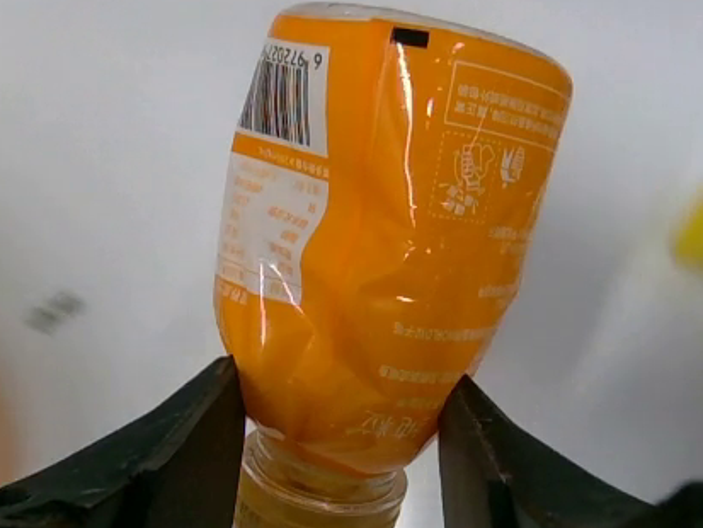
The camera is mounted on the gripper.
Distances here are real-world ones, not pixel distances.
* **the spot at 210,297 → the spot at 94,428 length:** 0.09 m
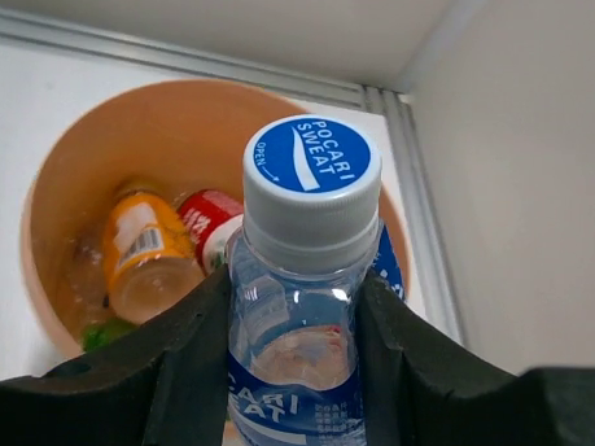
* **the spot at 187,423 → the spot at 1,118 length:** 0.56 m
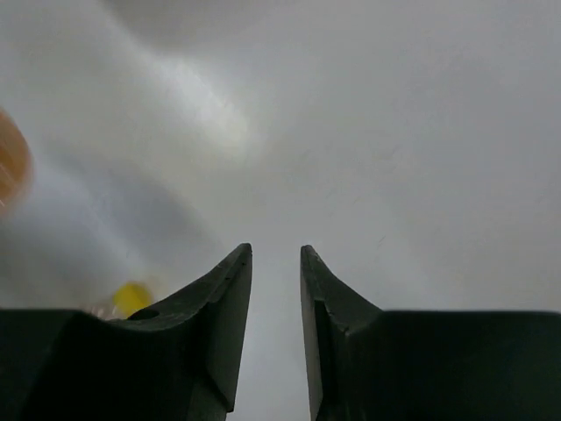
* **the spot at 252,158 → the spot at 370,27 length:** 0.18 m
